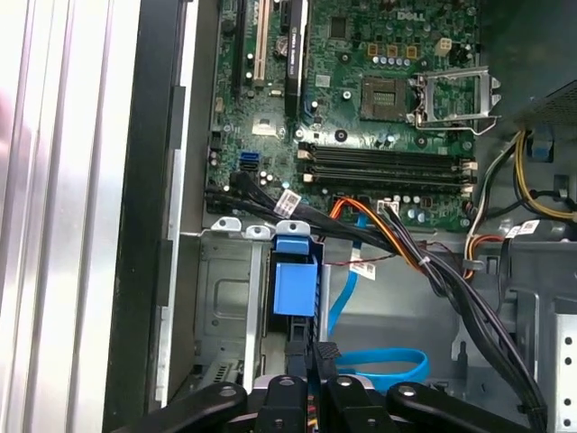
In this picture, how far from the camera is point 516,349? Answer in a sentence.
The camera is separated from point 516,349 by 8.7 inches.

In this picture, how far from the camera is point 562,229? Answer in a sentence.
The camera is separated from point 562,229 by 12.9 inches.

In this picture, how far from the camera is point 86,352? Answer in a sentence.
The camera is separated from point 86,352 by 13.1 inches.

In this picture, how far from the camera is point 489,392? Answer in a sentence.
The camera is separated from point 489,392 by 11.4 inches.

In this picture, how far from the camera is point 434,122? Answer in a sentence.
The camera is separated from point 434,122 by 12.7 inches.

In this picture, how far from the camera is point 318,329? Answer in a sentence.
The camera is separated from point 318,329 by 7.5 inches.

